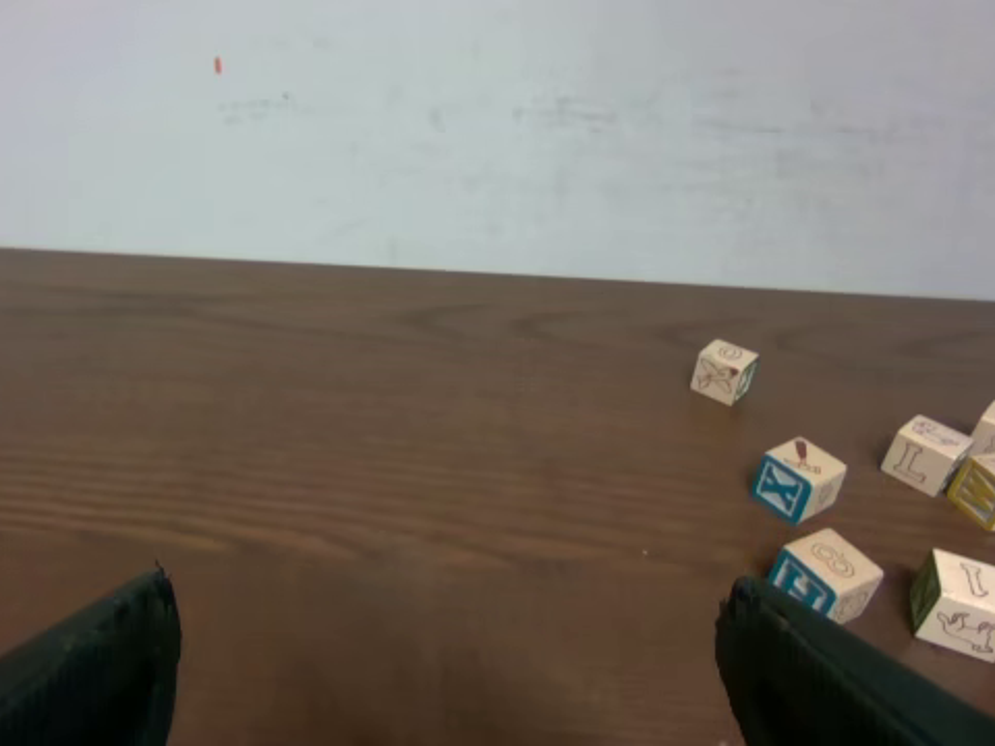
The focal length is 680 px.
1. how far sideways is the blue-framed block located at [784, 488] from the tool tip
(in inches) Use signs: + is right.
+6.9
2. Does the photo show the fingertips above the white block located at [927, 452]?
no
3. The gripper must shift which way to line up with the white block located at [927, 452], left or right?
right
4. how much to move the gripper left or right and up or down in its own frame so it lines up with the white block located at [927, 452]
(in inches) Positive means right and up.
(+10.5, -5.1)
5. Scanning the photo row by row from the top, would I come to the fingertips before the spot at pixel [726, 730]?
yes
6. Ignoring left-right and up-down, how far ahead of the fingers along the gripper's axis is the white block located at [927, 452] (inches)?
9.6
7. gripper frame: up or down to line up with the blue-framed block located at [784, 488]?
down
